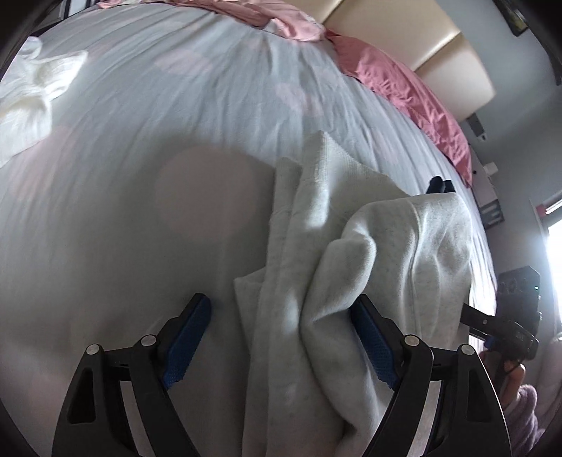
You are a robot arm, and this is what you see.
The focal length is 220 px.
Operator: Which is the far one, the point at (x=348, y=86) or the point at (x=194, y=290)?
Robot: The point at (x=348, y=86)
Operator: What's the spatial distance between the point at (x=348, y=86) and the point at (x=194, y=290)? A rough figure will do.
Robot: 44 cm
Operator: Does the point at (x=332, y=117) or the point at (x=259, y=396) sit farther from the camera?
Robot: The point at (x=332, y=117)
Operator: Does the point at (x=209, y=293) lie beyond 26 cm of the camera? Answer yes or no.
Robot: No
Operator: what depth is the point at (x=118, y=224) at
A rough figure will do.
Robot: 9 cm
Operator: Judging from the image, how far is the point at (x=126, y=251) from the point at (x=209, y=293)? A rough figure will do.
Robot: 5 cm
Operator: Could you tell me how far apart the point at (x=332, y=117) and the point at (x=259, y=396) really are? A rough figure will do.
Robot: 29 cm
